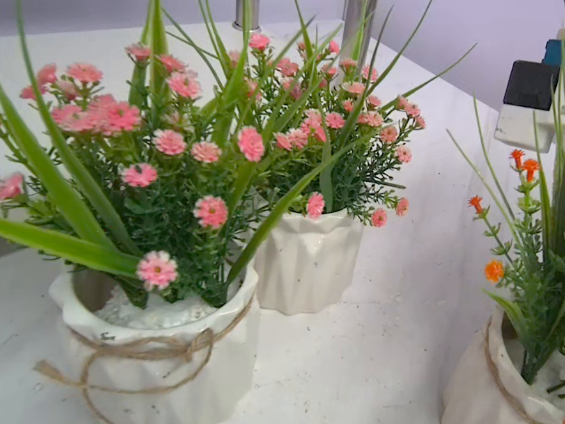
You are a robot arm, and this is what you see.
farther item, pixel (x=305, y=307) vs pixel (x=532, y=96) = pixel (x=305, y=307)
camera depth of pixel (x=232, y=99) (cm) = 19.3
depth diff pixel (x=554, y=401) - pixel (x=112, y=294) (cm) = -5.0
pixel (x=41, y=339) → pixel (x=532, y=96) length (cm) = 31.4
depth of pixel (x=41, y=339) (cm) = 29.3
